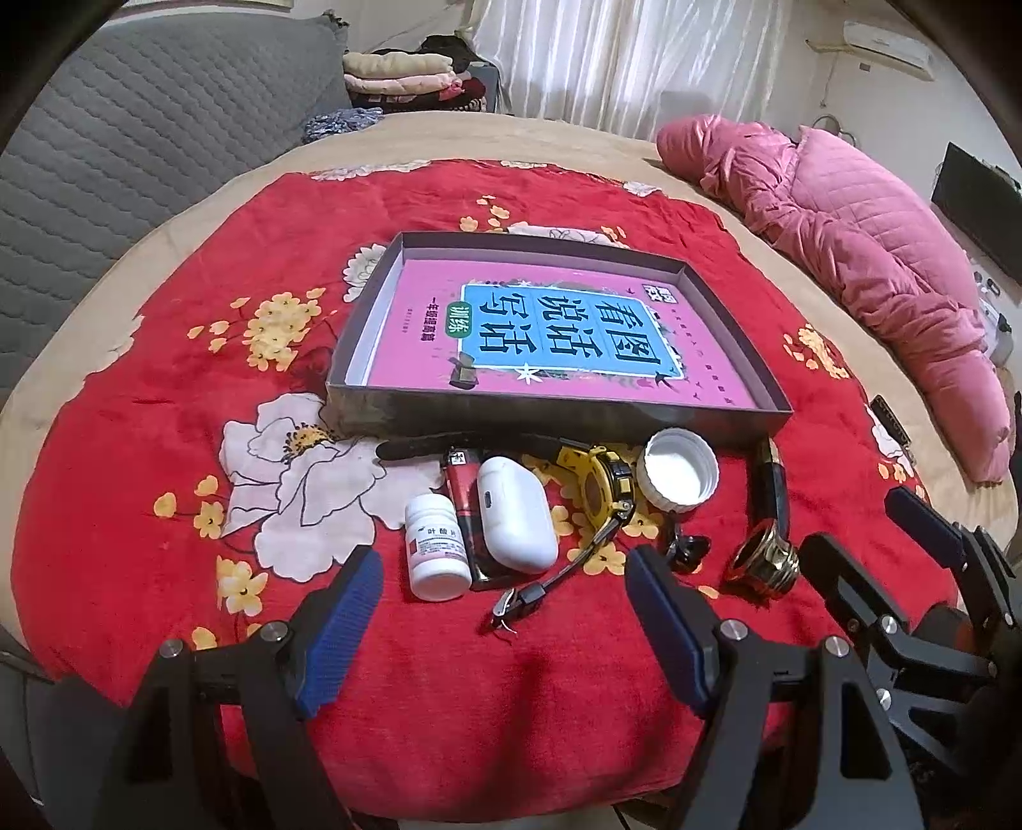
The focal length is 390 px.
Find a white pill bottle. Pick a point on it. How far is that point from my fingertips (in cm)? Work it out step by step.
Where the fingertips would meet: at (506, 548), depth ≈ 13.1 cm
White pill bottle: at (438, 563), depth ≈ 15.7 cm
Ahead = object depth - fingertip depth = 15.7 - 13.1 = 2.6 cm
Right of the fingertips ≈ -2.8 cm
Down from the fingertips ≈ 1.4 cm
Distance = sqrt(ahead^2 + right^2 + down^2) = sqrt(2.6^2 + (-2.8)^2 + 1.4^2) = 4.1 cm
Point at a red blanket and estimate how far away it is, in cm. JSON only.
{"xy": [448, 721], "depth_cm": 13.2}
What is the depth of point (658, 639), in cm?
8.5
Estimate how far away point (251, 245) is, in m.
0.346
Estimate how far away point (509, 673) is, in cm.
14.8
